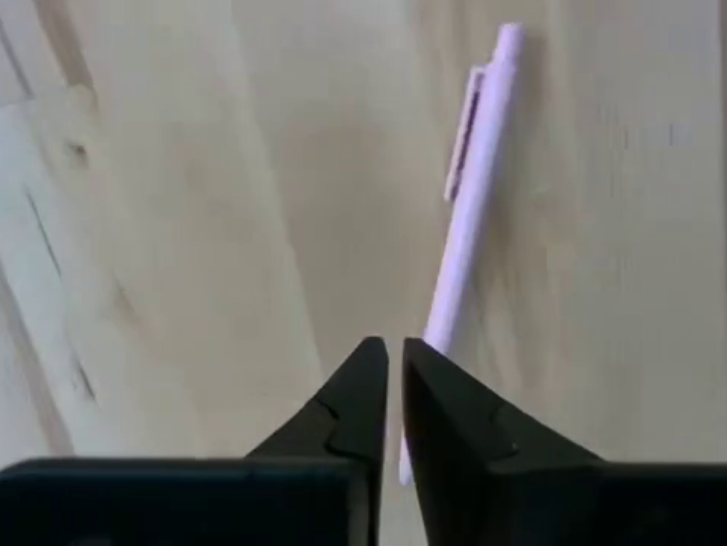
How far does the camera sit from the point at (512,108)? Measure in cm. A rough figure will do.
14 centimetres
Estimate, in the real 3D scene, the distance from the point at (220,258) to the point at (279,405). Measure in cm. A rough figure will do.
5 centimetres
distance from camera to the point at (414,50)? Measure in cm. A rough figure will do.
14 centimetres
